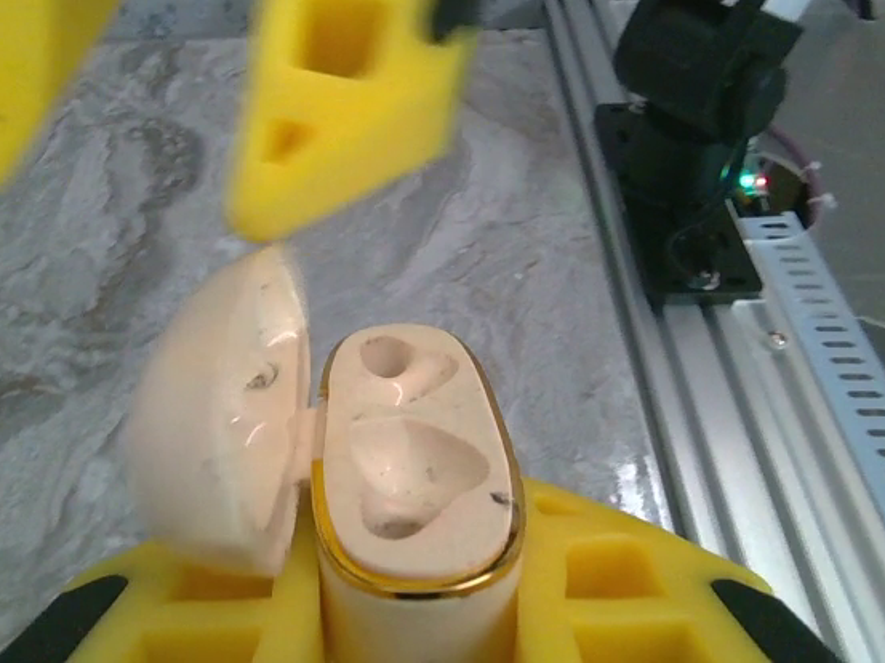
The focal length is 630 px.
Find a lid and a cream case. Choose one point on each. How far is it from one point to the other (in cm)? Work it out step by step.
Lid: pixel (220, 415), depth ~ 6.0 cm
Cream case: pixel (402, 458), depth ~ 7.2 cm
Difference across the image ~ 1.9 cm
Depth difference = 7.2 - 6.0 = 1.2 cm
Straight-line distance = sqrt(difference across the image**2 + depth difference**2) = sqrt(1.9**2 + 1.2**2) = 2.2 cm
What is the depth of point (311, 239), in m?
0.430
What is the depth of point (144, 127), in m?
0.522
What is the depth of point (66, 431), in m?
0.340
